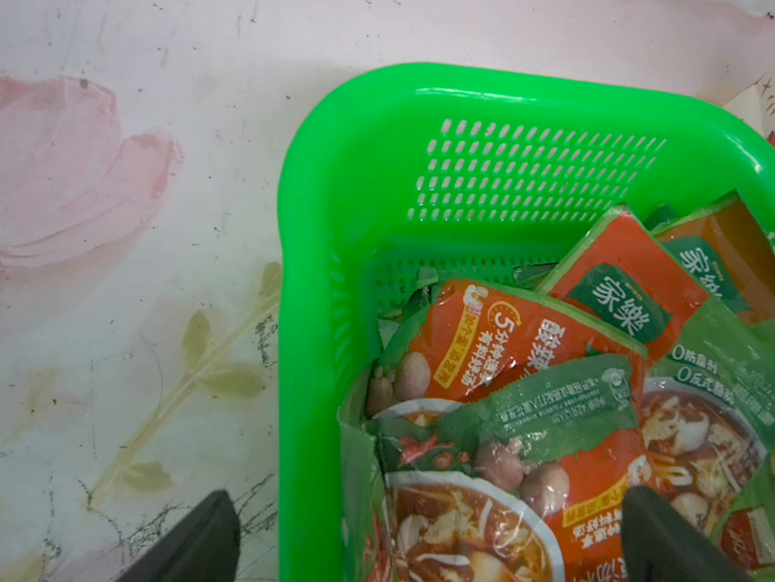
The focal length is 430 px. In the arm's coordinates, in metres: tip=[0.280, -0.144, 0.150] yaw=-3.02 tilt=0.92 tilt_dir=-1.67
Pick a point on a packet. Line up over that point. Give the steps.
Packet: pixel (718, 244)
Spot straight below the gripper: (358, 491)
Gap right in the image ≈ 0.176 m
Gap up in the image ≈ 0.111 m
Image right, in the arm's axes = (cos(yaw), sin(yaw)) = (cos(-3.02), sin(-3.02)) = (-0.993, -0.121)
Image up, in the arm's axes = (-sin(yaw), cos(yaw)) = (0.121, -0.993)
Move = gap right · image right + gap up · image up = 0.176 · (-0.993, -0.121) + 0.111 · (0.121, -0.993) = (-0.161, -0.132) m
Target = tip + move = (0.280, -0.144) + (-0.161, -0.132) = (0.119, -0.276) m
Length of the move = √((-0.161)² + (-0.132)²) = 0.208 m
Lined up before moving (within 0.02 m)? 0.208 ≥ 0.02, so no
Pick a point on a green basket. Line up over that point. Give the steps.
Green basket: pixel (461, 169)
Spot straight below the gripper: (358, 491)
Gap right in the image ≈ 0.036 m
Gap up in the image ≈ 0.142 m
Image right, in the arm's axes = (cos(yaw), sin(yaw)) = (cos(-3.02), sin(-3.02)) = (-0.993, -0.121)
Image up, in the arm's axes = (-sin(yaw), cos(yaw)) = (0.121, -0.993)
Move = gap right · image right + gap up · image up = 0.036 · (-0.993, -0.121) + 0.142 · (0.121, -0.993) = (-0.019, -0.145) m
Target = tip + move = (0.280, -0.144) + (-0.019, -0.145) = (0.261, -0.289) m
Length of the move = √((-0.019)² + (-0.145)²) = 0.146 m
Lined up before moving (within 0.02 m)? 0.146 ≥ 0.02, so no
